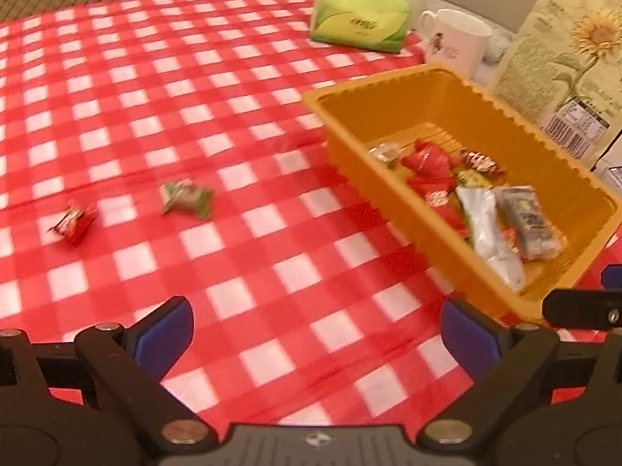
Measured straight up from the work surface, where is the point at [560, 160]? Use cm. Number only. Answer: 6.0
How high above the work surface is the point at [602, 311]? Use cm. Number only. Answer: 14.8
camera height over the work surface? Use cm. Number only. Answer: 27.9
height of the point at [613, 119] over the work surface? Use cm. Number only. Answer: 8.7
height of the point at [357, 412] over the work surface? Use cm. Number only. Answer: 0.0
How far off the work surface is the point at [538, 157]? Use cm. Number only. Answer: 4.8
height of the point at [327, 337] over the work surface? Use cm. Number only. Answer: 0.0
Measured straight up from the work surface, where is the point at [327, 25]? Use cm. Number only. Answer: 3.2
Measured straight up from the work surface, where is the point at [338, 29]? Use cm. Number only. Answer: 3.0
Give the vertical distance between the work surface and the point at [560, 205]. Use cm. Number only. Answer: 2.4
